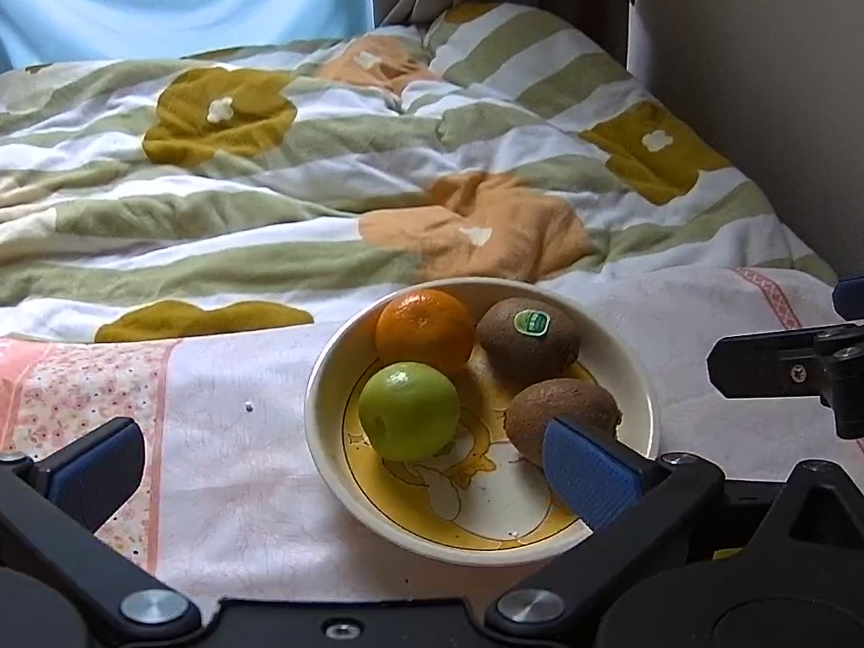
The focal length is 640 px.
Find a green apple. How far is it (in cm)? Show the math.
Pixel: (407, 404)
Opposite edges: (358, 412), (459, 412)
Size in pixels = 459 - 358 = 101 px
True size ~ 5.4 cm
Depth = focal length * true size / size in pixels = 640 * 5.4 / 101 = 34.2 cm
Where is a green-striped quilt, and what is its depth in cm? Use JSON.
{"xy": [250, 188], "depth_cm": 88.2}
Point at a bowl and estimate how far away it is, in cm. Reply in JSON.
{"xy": [473, 505], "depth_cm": 32.4}
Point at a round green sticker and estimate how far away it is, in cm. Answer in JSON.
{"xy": [531, 323], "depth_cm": 36.8}
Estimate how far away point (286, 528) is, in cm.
32.7
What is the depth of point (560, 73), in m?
1.04
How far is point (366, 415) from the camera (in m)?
0.34
